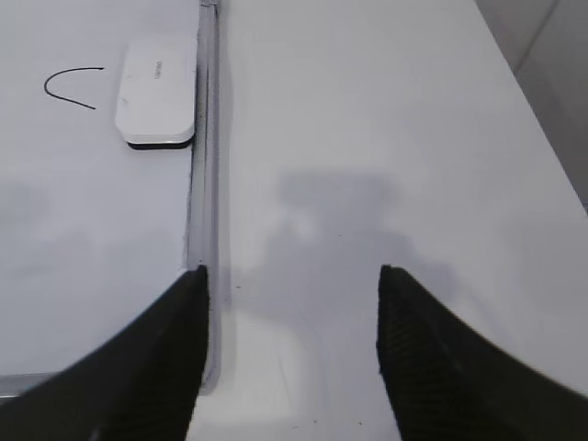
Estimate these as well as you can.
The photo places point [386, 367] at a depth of 11 cm.
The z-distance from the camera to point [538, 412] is 6 cm.
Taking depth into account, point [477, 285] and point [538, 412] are 30 cm apart.
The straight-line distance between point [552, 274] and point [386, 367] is 30 cm.
